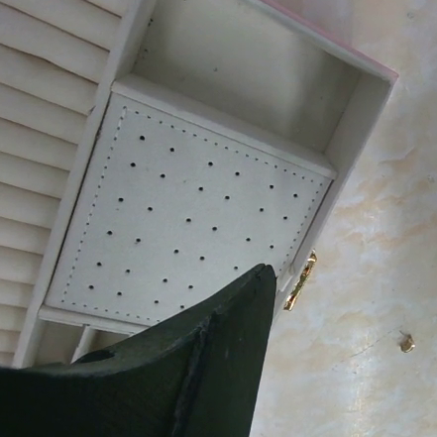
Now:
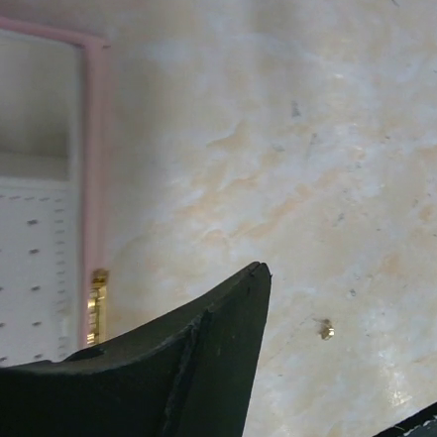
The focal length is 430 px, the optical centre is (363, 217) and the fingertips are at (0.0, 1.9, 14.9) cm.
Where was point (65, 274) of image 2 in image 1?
[295, 242]
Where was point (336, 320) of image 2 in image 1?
[417, 338]
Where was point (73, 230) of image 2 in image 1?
[315, 209]
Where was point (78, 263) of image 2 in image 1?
[309, 236]
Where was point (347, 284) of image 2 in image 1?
out of view
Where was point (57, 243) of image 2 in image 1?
[304, 216]
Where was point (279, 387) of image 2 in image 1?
[349, 383]
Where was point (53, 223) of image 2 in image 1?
[309, 200]
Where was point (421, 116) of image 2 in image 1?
out of view
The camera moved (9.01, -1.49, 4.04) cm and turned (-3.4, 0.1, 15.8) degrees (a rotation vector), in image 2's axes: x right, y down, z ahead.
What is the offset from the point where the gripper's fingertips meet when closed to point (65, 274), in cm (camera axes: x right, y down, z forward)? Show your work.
Same point in image 1: (295, 242)
Lens distortion: small
Without the rotation = (295, 242) rotated by (3.4, -0.1, -15.8) degrees = (300, 234)
Parallax in x = 300 − 65 = 235 px
Pixels from centre = 300 − 363 = -63 px
Depth = (focal length × move right − pixels from centre × move ahead) / parallax = (430 × 9.01 − (-63) × 4.04) / 235 = (3874.3 − (-254.52)) / 235 = 4128.82 / 235 = 17.6 cm
Right of the camera ≈ -12.4 cm
Down from the camera ≈ 2.4 cm
From the fingertips = (right, down, depth) − fingertips = (-12.4, 2.4, 17.6) − (0.0, 1.9, 14.9) = (-12.4, 0.5, 2.7) cm
Would closing now pinch that exact spot? no
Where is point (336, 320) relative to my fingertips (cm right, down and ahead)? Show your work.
Same point in image 1: (417, 338)
Lens distortion: small
Without the rotation = (417, 338) rotated by (3.4, -0.1, -15.8) degrees = (443, 292)
Parallax in x = 443 − 336 = 107 px
Pixels from centre = 443 − 363 = 80 px
Depth = (focal length × move right − pixels from centre × move ahead) / parallax = (430 × 9.01 − 80 × 4.04) / 107 = (3874.3 − 323.2) / 107 = 3551.1 / 107 = 33.2 cm
Right of the camera = (x − centre x) × depth / focal length = (336 − 363) × 33.2 / 430 = -2.1 cm
Down from the camera = (y − centre y) × depth / focal length = (320 − 217) × 33.2 / 430 = 8.0 cm
From the fingertips = (right, down, depth) − fingertips = (-2.1, 8.0, 33.2) − (0.0, 1.9, 14.9) = (-2.1, 6.1, 18.3) cm
Would closing now pinch that exact spot? no
